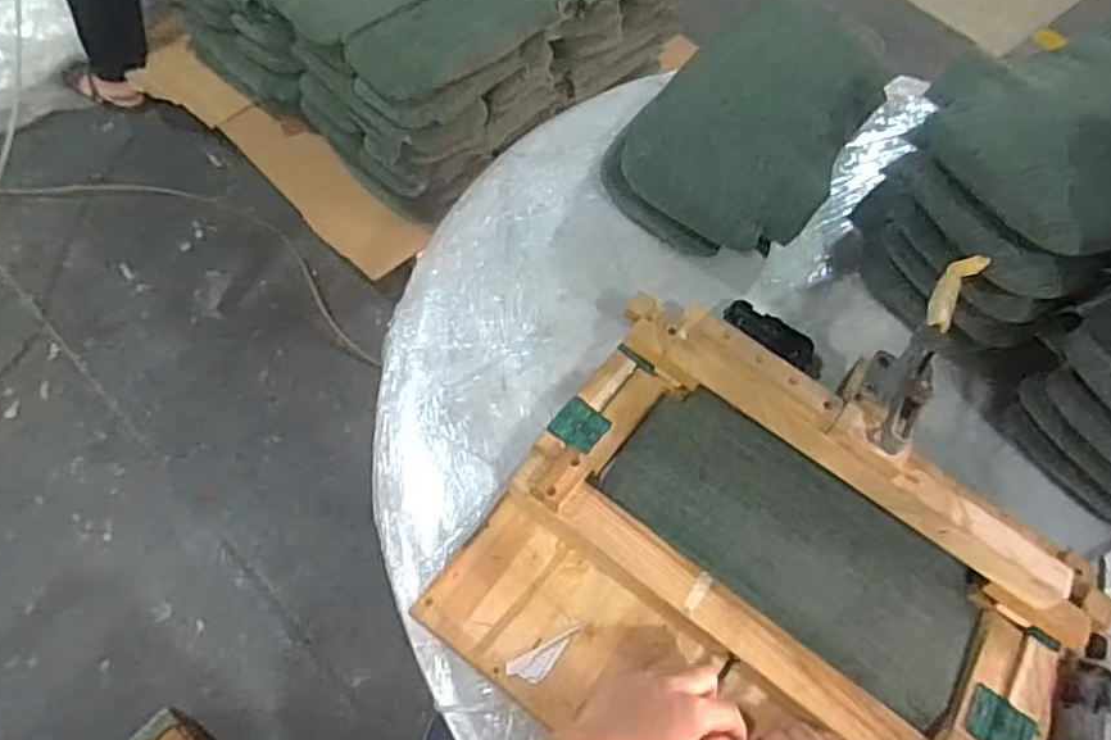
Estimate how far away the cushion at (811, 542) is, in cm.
71.4
